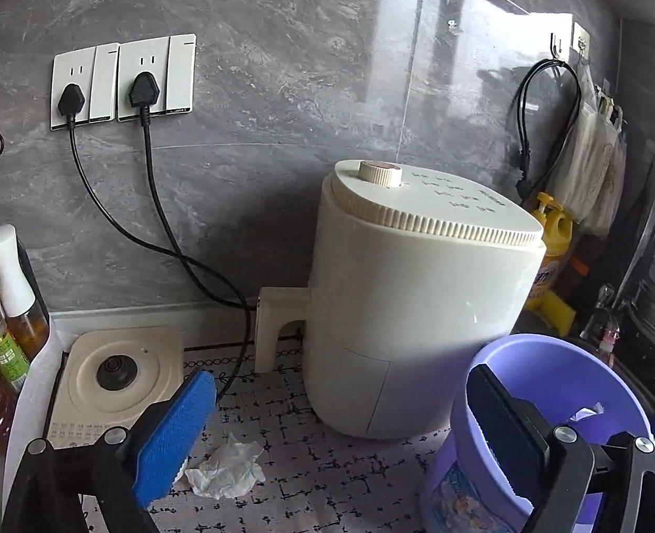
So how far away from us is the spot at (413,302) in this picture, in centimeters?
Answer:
22.0 cm.
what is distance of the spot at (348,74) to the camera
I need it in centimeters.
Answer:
33.1 cm.
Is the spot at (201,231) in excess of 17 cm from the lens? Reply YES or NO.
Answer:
YES.
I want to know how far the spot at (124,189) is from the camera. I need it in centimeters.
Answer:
31.1 cm.
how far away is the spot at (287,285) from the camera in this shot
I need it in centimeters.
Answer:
44.7 cm.
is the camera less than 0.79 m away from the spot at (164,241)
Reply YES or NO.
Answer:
YES.
